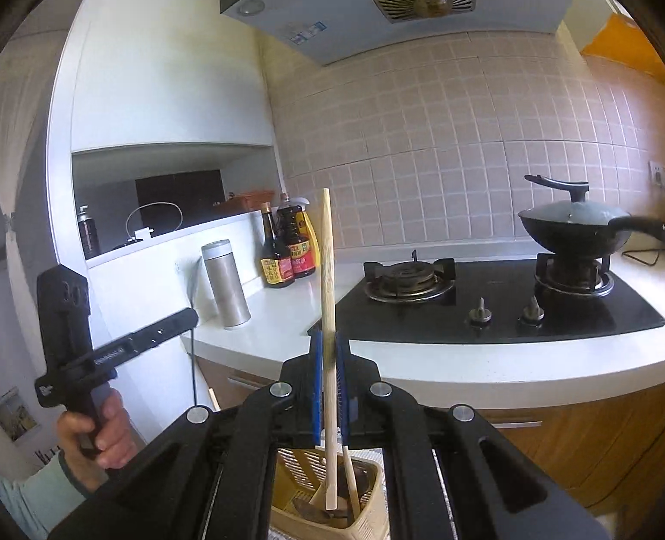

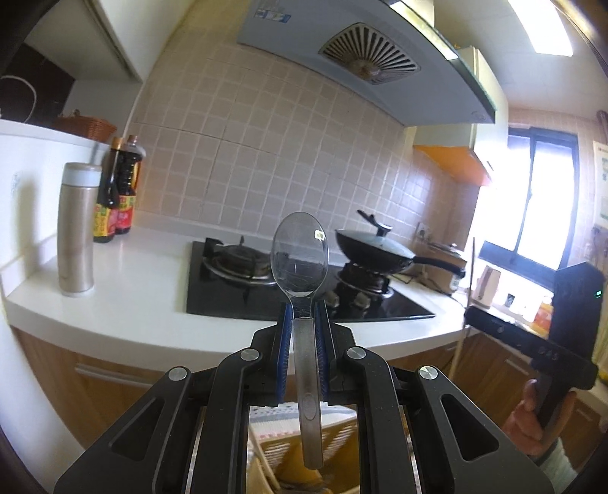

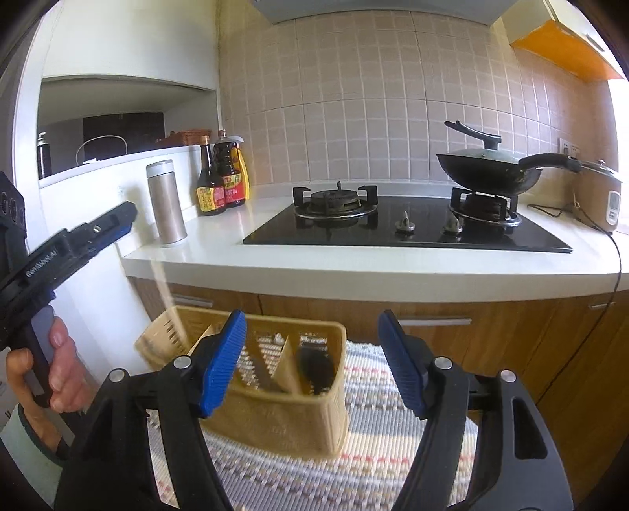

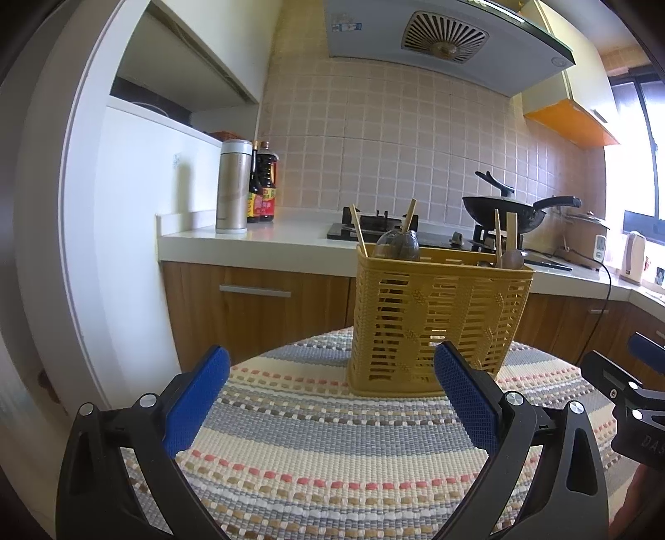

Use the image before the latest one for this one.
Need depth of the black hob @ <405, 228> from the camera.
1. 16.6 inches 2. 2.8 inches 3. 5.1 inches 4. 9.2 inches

1.

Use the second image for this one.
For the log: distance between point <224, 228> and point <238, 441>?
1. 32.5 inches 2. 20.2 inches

1.

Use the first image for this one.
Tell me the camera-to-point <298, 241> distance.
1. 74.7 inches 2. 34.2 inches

2.

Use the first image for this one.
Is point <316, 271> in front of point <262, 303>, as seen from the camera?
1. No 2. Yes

1.

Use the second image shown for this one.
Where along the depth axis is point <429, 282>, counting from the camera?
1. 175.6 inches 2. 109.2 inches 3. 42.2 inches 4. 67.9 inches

3.

